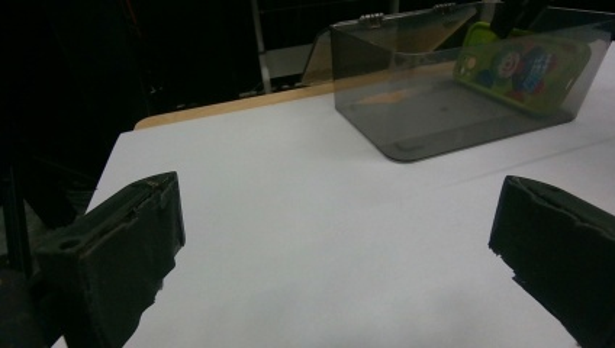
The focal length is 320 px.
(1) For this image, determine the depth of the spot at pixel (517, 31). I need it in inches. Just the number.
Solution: 14.0
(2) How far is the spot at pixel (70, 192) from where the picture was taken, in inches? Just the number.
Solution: 50.0
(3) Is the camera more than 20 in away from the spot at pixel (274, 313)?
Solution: no
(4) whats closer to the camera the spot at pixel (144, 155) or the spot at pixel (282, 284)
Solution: spot at pixel (282, 284)
